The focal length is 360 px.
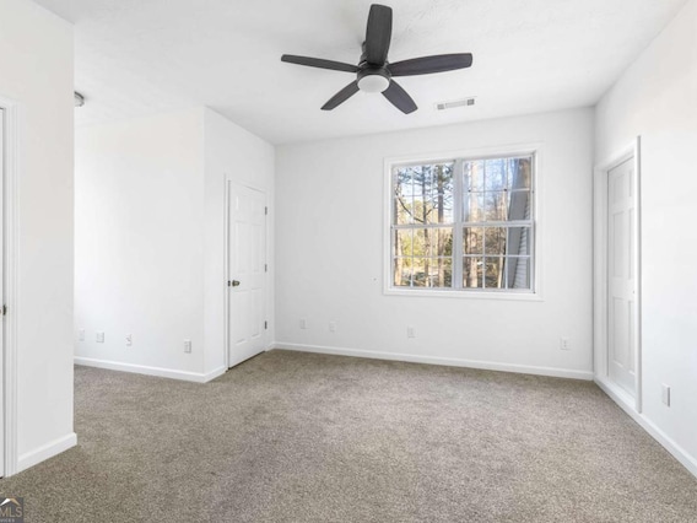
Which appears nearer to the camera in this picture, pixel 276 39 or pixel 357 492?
pixel 357 492

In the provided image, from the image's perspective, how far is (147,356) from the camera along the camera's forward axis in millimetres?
3668

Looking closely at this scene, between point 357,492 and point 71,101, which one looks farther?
point 71,101

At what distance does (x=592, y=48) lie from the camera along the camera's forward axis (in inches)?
102

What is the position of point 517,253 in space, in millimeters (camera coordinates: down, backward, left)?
(-89, -3993, -1857)

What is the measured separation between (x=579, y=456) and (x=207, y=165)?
12.4 feet

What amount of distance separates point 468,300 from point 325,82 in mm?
2668

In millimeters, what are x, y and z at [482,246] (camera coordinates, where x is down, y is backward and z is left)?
(-174, -4082, -1515)

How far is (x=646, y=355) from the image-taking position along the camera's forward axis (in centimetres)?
261

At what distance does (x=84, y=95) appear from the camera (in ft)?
10.4

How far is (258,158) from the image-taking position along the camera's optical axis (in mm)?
4399

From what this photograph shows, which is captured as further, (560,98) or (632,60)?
(560,98)

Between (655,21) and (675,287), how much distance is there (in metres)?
1.68

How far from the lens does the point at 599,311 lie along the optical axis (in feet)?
11.6

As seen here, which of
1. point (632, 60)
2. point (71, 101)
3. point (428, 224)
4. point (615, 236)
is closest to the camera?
point (71, 101)

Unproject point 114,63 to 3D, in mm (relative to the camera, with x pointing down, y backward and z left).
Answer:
(-1510, -2678, 1783)

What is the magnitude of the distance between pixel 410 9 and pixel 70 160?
2317 millimetres

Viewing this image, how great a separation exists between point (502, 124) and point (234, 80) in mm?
2757

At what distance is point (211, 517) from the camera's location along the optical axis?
1.66 meters

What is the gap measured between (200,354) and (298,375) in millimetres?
1004

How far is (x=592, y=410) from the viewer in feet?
9.57

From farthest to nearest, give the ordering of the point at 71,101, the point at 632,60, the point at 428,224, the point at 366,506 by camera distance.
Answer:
the point at 428,224 → the point at 632,60 → the point at 71,101 → the point at 366,506

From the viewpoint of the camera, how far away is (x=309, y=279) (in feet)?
15.2
